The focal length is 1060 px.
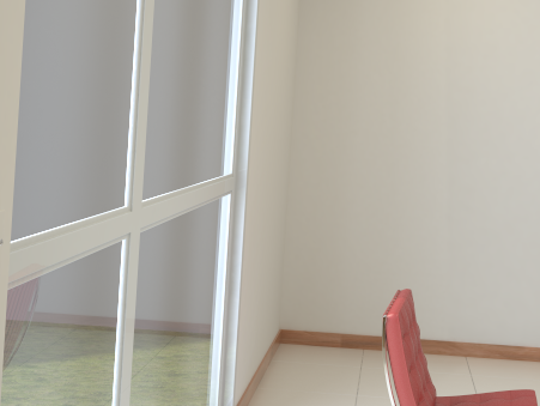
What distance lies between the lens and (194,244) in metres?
4.34

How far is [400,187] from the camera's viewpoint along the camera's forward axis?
23.8ft

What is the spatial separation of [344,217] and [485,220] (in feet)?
3.18

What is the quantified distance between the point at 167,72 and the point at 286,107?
3311mm

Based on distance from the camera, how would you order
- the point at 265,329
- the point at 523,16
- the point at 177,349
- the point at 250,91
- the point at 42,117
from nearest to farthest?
the point at 42,117 → the point at 177,349 → the point at 250,91 → the point at 265,329 → the point at 523,16

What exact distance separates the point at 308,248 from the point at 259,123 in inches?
77.8

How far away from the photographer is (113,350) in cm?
318

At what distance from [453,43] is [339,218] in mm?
1435

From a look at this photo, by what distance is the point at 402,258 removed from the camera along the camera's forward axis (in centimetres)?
729

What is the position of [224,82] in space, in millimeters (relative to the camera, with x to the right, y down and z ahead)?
(-204, -545, 4770)

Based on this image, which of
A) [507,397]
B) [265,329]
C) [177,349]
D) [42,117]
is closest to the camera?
[42,117]

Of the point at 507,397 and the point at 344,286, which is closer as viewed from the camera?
the point at 507,397

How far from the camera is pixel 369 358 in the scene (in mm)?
7091

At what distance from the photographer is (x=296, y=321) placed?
292 inches

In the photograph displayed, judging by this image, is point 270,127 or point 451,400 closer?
point 451,400

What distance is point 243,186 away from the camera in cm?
525

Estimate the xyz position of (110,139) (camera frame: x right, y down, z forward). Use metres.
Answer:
(-0.44, -0.18, 2.96)

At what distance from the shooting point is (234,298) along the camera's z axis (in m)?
5.30

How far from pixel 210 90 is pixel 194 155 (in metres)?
0.36

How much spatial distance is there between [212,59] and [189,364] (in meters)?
1.26

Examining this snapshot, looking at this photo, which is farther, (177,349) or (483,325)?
(483,325)

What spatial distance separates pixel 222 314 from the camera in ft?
17.1

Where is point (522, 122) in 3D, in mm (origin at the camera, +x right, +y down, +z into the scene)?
(1726, -545, 7126)
